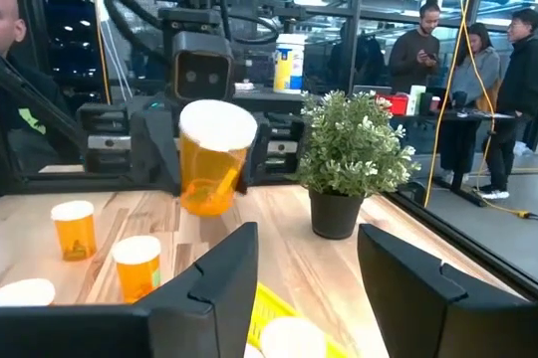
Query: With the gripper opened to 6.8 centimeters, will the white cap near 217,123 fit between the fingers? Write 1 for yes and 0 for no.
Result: 1
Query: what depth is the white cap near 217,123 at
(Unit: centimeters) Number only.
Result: 18.7
